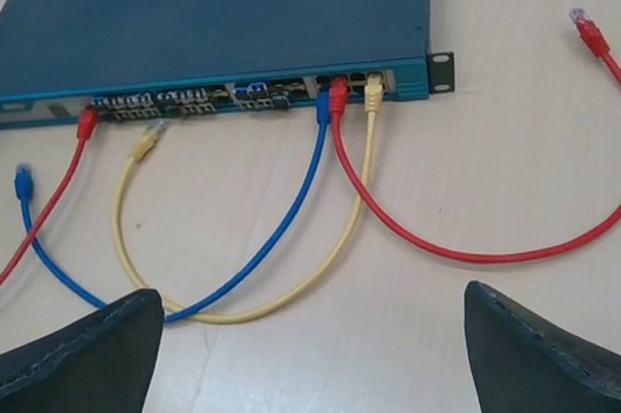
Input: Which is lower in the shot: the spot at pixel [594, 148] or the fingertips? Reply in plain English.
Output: In the shot, the fingertips appear lower than the spot at pixel [594, 148].
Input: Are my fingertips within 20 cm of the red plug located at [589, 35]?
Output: Nope
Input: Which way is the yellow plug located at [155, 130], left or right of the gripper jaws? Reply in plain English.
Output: My answer: left.
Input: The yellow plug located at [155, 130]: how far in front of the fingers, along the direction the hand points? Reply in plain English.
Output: 29.5 cm along the approach axis.
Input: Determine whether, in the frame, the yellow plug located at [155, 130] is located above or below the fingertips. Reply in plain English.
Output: The yellow plug located at [155, 130] appears above the fingertips in the frame.
